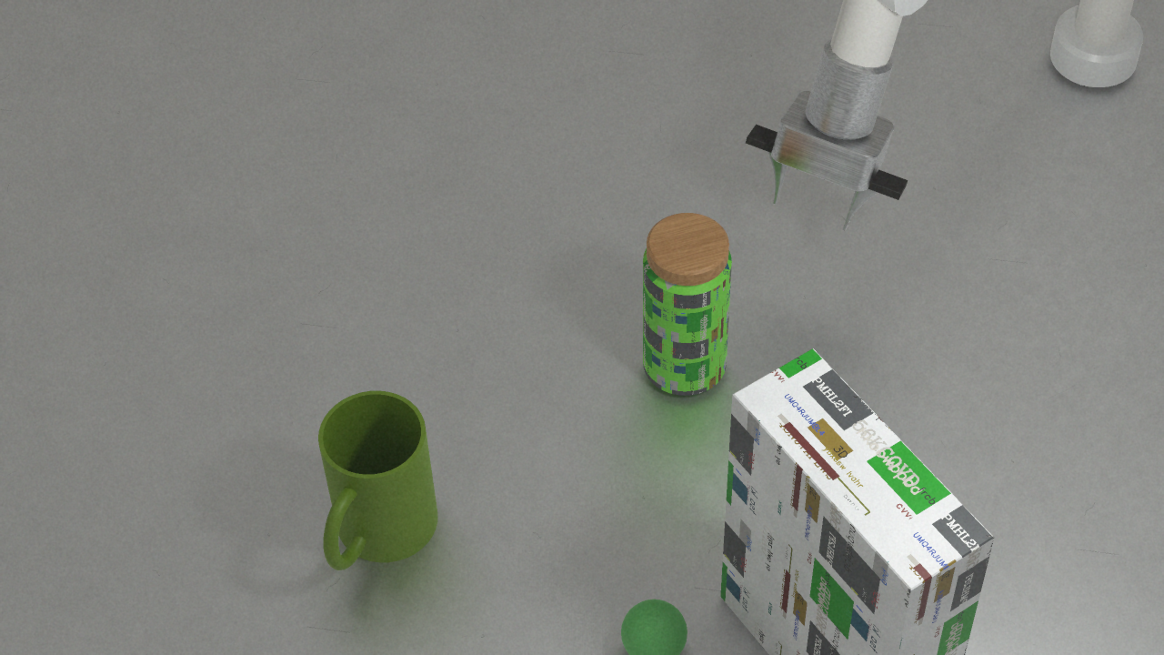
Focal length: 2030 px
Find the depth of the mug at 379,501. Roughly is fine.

4 ft

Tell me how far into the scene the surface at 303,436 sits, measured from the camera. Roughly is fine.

5 ft

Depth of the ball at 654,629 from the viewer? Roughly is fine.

4 ft

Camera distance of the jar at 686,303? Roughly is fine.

4 ft

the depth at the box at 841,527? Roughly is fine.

4 ft

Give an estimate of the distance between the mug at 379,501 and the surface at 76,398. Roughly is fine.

1 ft

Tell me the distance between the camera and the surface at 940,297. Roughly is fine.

5 ft

